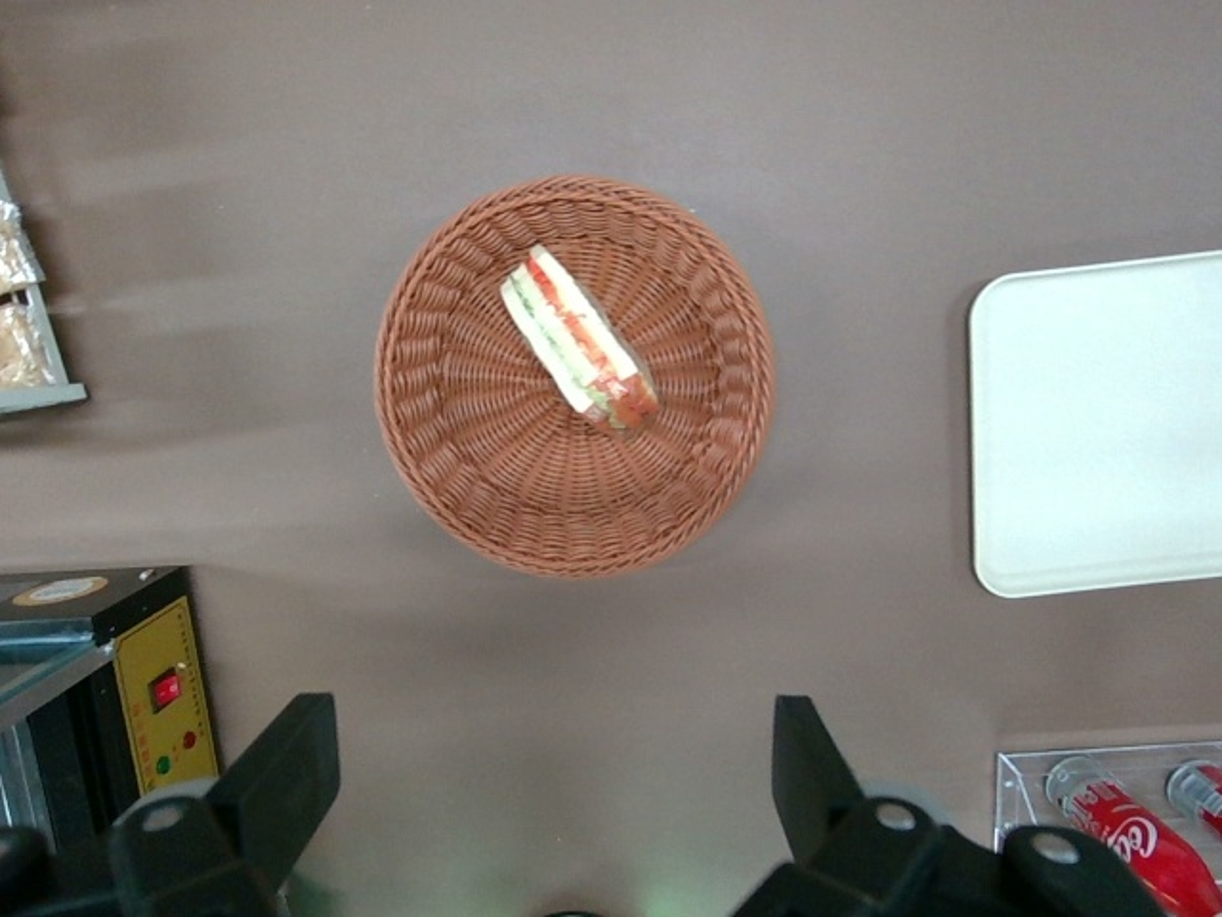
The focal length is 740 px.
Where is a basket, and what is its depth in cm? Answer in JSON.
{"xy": [554, 497], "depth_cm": 60.5}
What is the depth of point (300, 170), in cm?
57.1
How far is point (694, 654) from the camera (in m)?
0.64
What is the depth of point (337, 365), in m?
0.60
